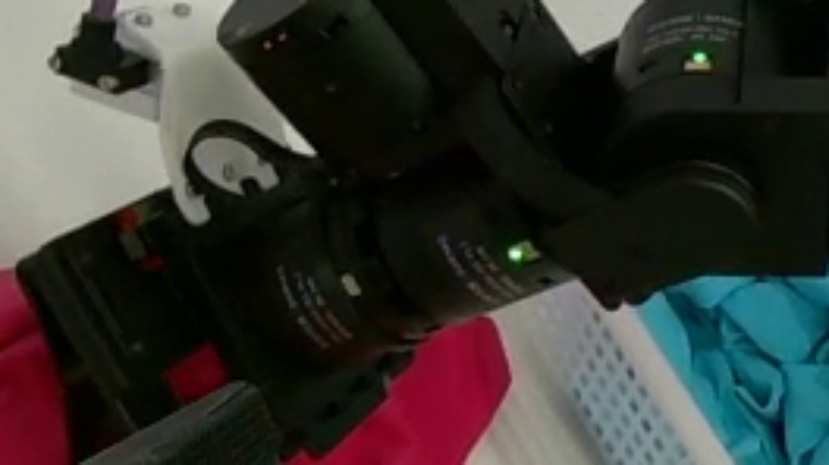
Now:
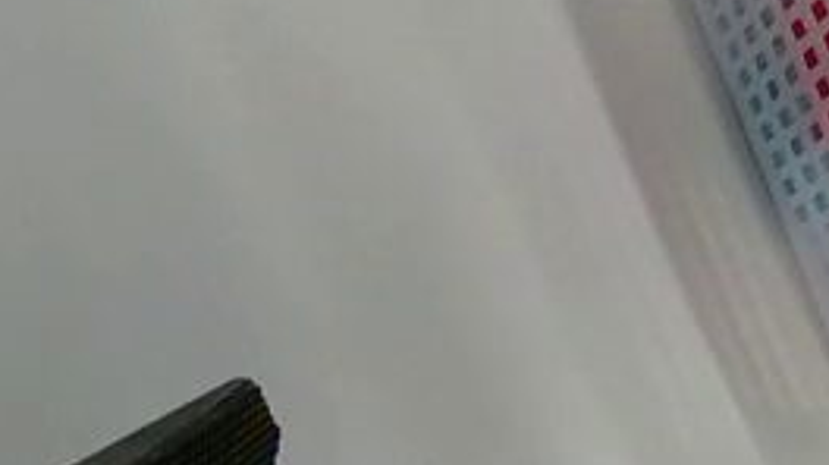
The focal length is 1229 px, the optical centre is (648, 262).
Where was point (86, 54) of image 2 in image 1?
hidden
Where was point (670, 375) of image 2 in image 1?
out of view
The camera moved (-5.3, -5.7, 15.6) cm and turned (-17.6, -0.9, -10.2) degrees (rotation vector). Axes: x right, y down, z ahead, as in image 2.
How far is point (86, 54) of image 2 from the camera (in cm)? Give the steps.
In image 1: hidden, so can't triangulate
Depth ≈ 32.1 cm
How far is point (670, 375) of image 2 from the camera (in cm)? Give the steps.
In image 1: out of view, so can't triangulate
Depth ≈ 39.6 cm
